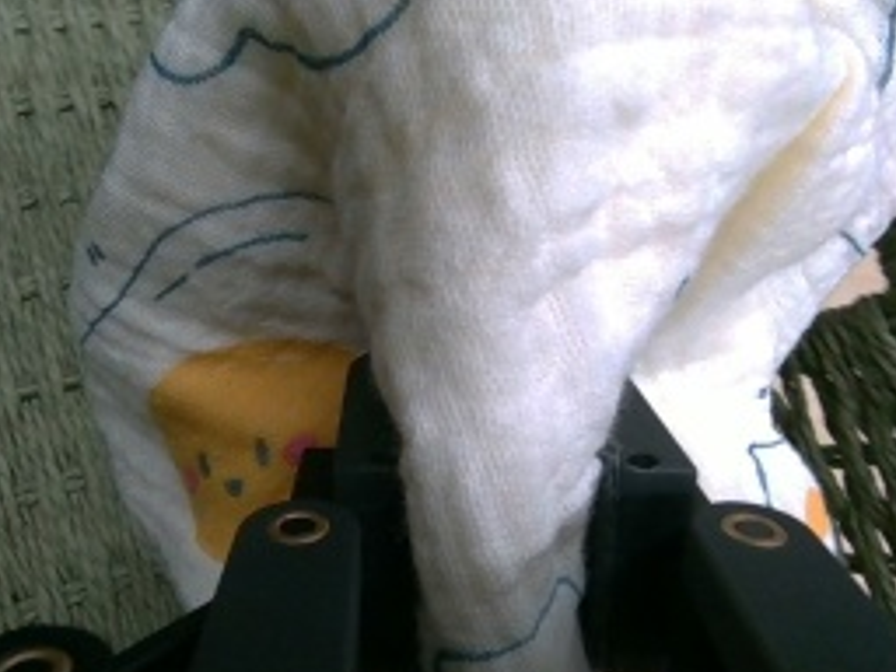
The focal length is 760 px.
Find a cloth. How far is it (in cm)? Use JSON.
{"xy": [523, 166], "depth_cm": 7.0}
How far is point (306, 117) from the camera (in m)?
0.08
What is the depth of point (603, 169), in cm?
7.3
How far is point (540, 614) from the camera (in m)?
0.08
